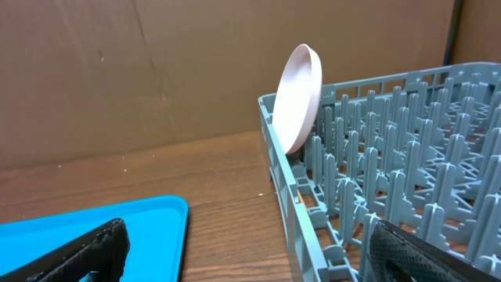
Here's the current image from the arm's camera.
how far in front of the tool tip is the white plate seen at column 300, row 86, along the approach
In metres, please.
0.381
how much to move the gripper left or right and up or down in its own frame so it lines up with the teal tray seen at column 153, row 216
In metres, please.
0.149 left, 0.201 down
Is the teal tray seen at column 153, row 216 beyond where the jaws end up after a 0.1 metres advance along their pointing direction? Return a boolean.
True
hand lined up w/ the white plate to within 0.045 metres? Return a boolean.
False
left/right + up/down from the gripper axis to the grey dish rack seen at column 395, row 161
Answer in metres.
0.228 right, 0.123 down
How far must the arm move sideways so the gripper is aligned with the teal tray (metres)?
0.149 left
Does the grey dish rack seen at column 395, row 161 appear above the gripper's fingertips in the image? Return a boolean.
True
